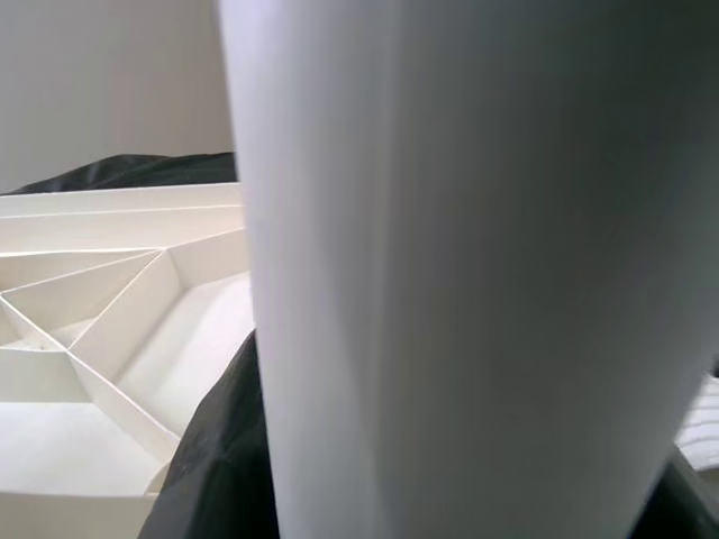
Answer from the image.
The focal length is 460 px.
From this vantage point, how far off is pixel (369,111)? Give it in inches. 1.8
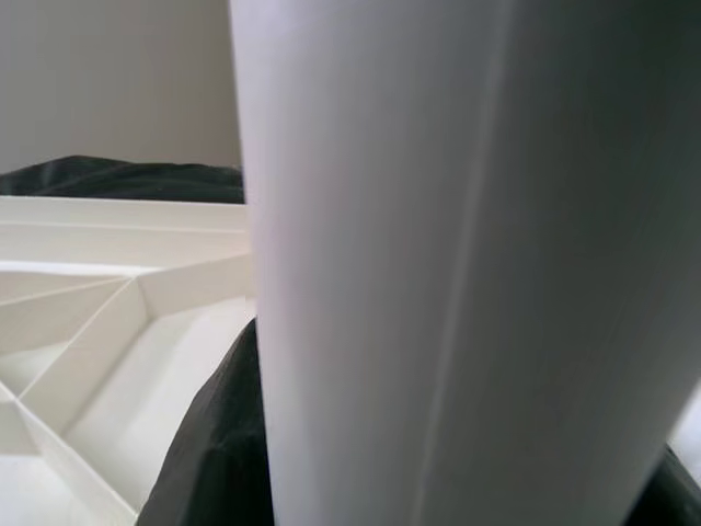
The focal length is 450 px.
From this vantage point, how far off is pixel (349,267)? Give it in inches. 2.2
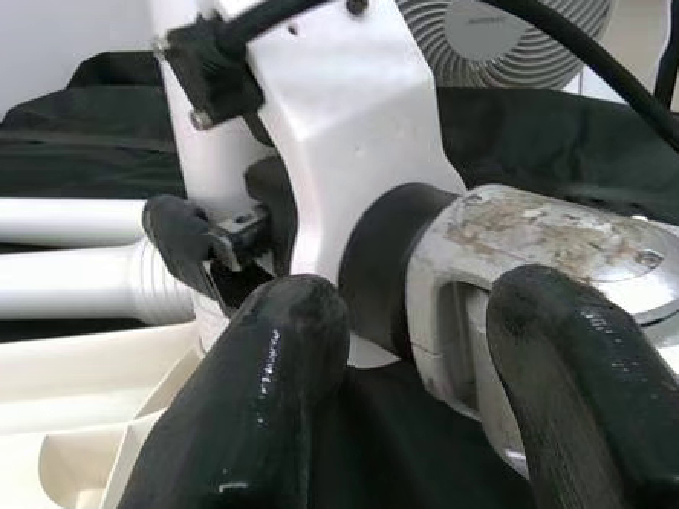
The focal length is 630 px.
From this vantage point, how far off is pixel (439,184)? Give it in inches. 6.4
